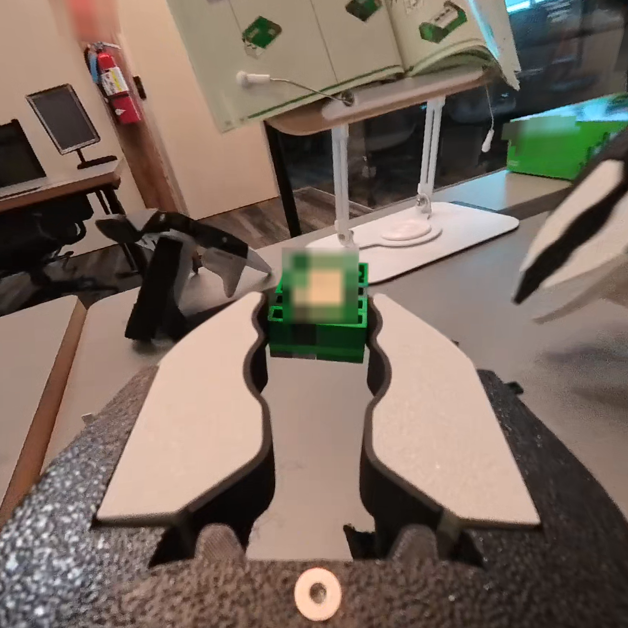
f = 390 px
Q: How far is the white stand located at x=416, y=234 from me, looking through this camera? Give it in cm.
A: 46 centimetres
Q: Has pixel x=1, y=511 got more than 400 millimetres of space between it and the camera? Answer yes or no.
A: no
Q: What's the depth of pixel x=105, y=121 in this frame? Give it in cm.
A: 308 centimetres
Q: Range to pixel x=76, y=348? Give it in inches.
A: 16 inches
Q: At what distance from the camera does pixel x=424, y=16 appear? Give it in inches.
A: 14 inches
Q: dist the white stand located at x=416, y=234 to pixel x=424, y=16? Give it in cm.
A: 20 centimetres
